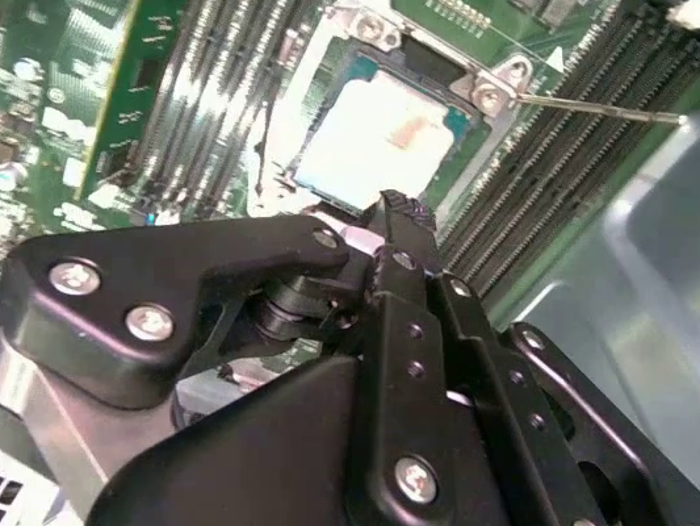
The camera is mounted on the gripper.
When you look at this photo, can you tell me which of the two, the dull-silver cpu cover near (489, 90) or the point at (468, 226), is positioned farther away from the camera that took it? Answer in a sentence.
From the camera's viewpoint, the farther of the dull-silver cpu cover near (489, 90) and the point at (468, 226) is the point at (468, 226).
Depth reading at the point at (192, 254)? Round it. Answer in a sentence.
The point at (192, 254) is at a depth of 9 cm.
How far away does the point at (583, 115) sit from the point where this was shot? Round it. Answer in a sentence.
Relative to the camera, the point at (583, 115) sits at a depth of 18 cm.
How much distance separates the camera from the point at (377, 179)? Round it. Answer in a sentence.
The point at (377, 179) has a depth from the camera of 19 cm.
Say the depth of the point at (441, 108). Round it. Answer in a sentence.
From the lens, the point at (441, 108) is about 18 cm away.
How far does the point at (592, 111) lie from the point of view of this shot? Round it. Answer in a sentence.
Along the camera's viewing axis, the point at (592, 111) is 18 cm out.
Depth reading at the point at (636, 24)? Round it. Answer in a sentence.
Relative to the camera, the point at (636, 24) sits at a depth of 16 cm.
